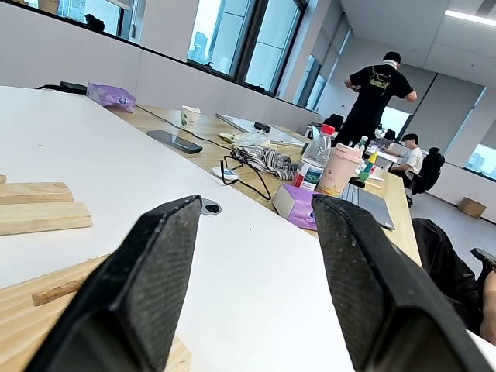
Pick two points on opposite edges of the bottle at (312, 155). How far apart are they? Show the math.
True span ≈ 6.2 cm
Endpoints: (303, 152), (326, 161)
Apparent span = sqrt((326 - 303)^2 + (161 - 152)^2) = 25 px
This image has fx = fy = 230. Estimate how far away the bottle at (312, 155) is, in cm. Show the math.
Depth = focal length * true span / apparent span = 230 * 6.2 / 25 = 57.0 cm
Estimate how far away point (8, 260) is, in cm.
22.8
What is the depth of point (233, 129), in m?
1.215
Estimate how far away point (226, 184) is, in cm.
56.0
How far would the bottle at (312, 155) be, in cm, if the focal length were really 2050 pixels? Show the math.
Depth = focal length * true span / apparent span = 2050 * 6.2 / 25 = 508.4 cm
